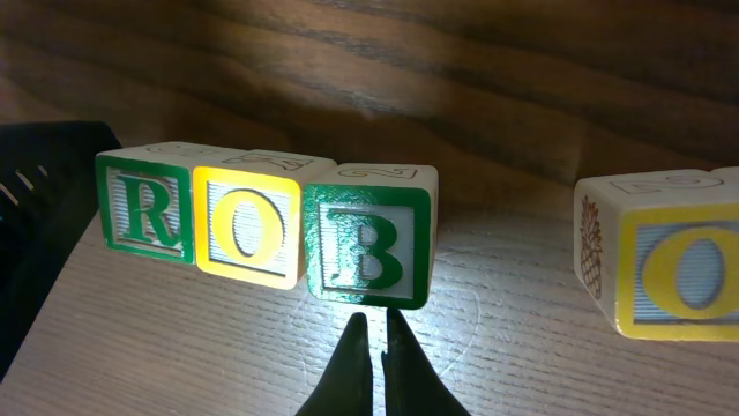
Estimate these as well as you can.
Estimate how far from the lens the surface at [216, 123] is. Depth: 4.8 in.
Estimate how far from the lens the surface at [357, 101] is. Depth: 4.3 in.
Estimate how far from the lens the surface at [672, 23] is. Depth: 3.4 in.
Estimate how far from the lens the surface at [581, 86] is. Depth: 3.7 in.
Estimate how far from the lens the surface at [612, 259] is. Depth: 3.1 in.
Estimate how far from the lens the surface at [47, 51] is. Depth: 5.1 in.
